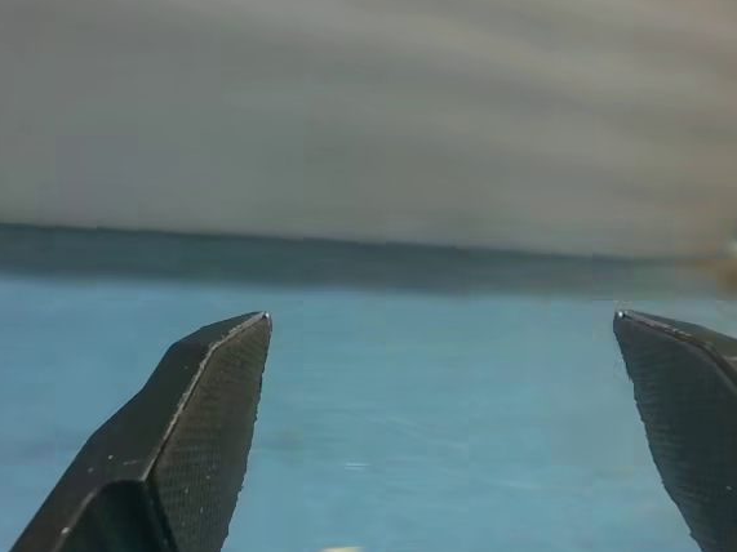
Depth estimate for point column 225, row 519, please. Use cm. 8.1
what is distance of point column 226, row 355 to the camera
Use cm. 8.3
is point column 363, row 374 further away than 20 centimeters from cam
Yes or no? Yes
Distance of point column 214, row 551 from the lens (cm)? 7.6
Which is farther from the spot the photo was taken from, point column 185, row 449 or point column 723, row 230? point column 723, row 230
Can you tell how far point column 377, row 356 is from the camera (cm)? 33.8
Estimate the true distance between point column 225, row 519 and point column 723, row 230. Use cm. 94.3
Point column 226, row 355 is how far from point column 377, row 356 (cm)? 26.0
